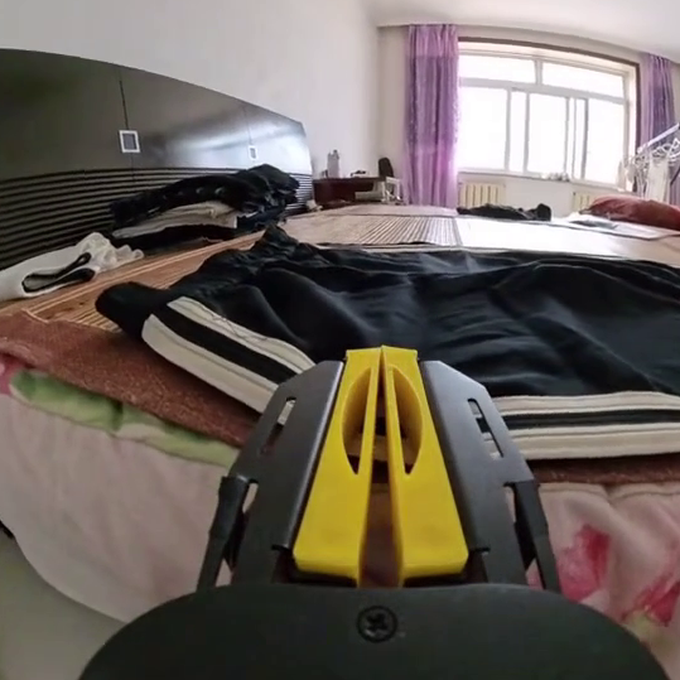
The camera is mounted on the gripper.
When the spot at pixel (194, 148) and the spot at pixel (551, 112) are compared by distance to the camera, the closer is the spot at pixel (194, 148).
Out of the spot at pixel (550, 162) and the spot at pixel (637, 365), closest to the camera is the spot at pixel (637, 365).
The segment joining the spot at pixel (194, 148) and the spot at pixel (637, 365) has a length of 1987 millimeters.
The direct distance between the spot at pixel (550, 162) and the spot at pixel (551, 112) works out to 817 millimeters.
